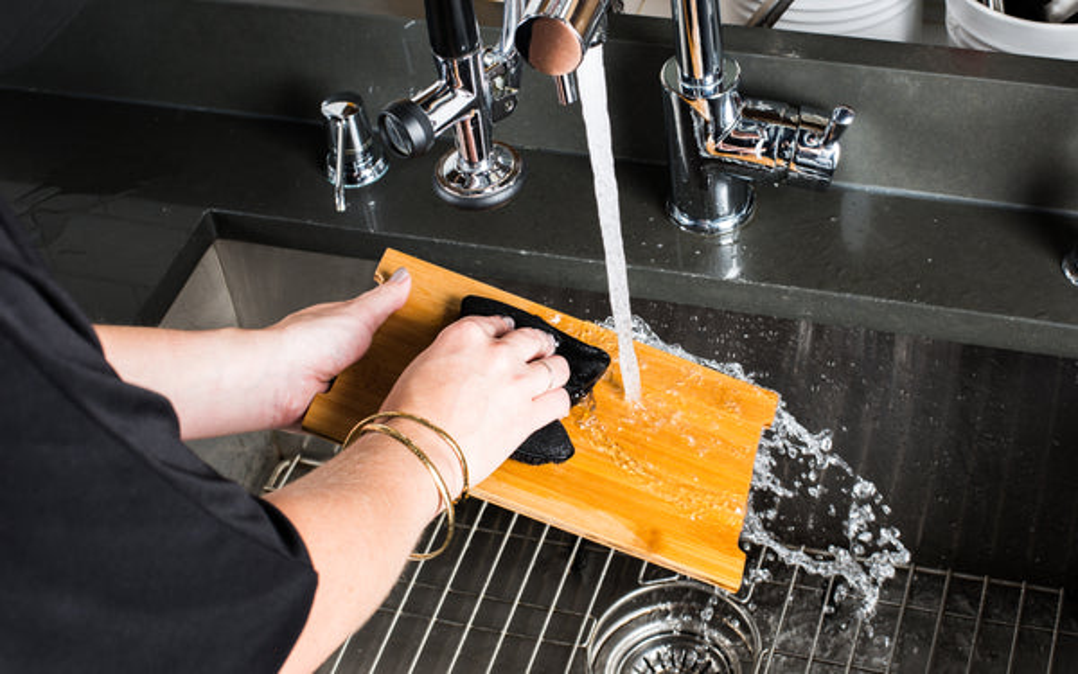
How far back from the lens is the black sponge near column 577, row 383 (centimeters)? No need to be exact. Its depth is about 90 cm.
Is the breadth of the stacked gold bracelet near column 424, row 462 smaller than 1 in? No.
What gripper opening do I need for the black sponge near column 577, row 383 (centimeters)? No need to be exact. 8 cm
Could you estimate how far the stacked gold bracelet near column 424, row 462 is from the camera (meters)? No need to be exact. 0.80 m, roughly.
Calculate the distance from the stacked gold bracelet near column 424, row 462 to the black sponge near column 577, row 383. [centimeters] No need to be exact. About 13 cm.
